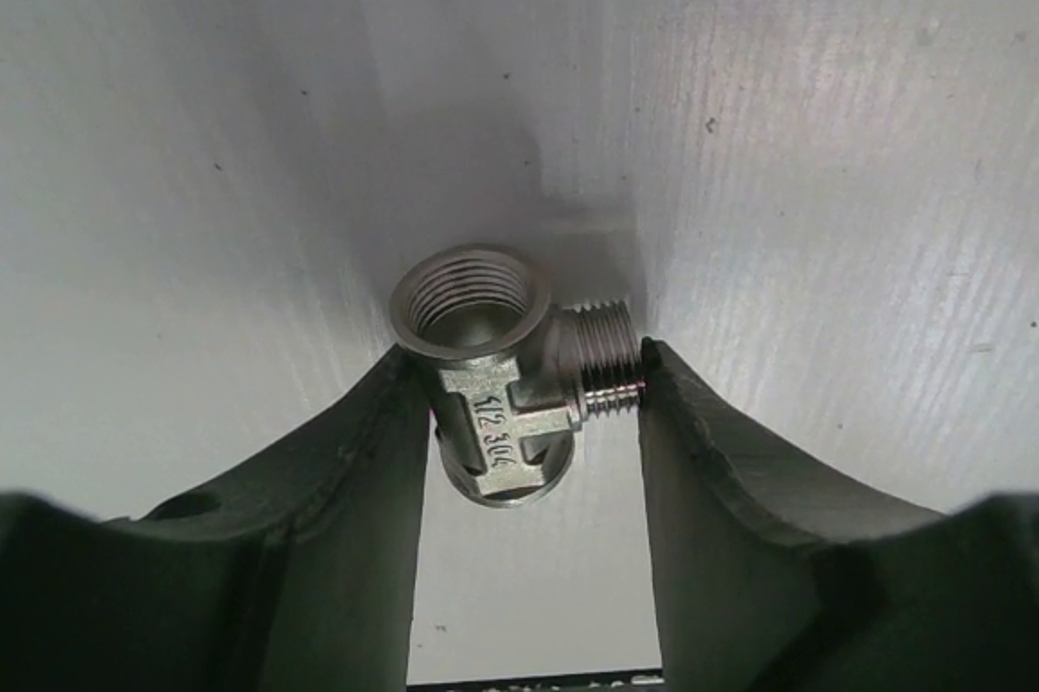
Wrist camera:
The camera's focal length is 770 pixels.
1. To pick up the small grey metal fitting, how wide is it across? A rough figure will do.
around 36 mm
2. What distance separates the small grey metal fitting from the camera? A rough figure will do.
around 125 mm
